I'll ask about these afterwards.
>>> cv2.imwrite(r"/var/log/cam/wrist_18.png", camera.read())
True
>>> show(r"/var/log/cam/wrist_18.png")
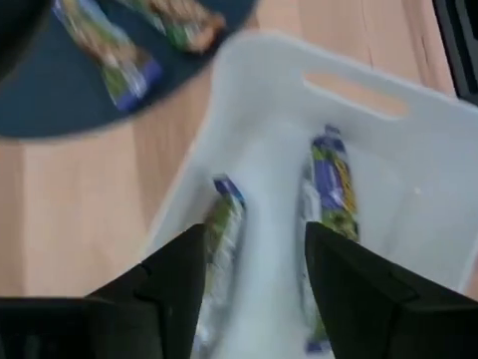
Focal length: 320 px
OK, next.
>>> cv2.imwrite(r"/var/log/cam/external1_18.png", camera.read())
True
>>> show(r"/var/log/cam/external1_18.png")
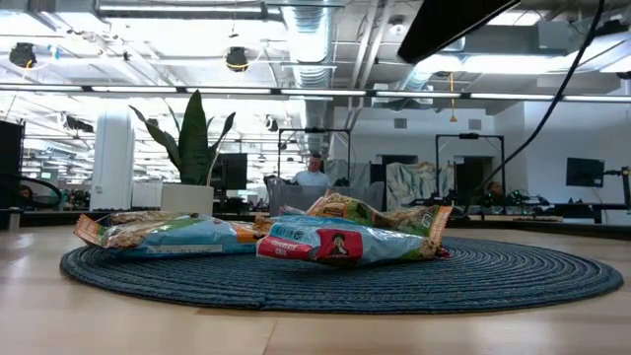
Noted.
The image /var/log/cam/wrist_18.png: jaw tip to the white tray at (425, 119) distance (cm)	13
